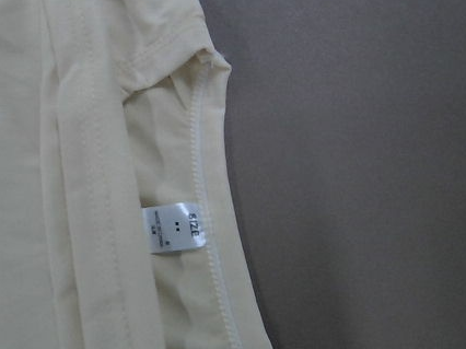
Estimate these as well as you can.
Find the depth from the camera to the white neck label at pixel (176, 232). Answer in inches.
8.8 inches
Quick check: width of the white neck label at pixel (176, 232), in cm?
2.3 centimetres
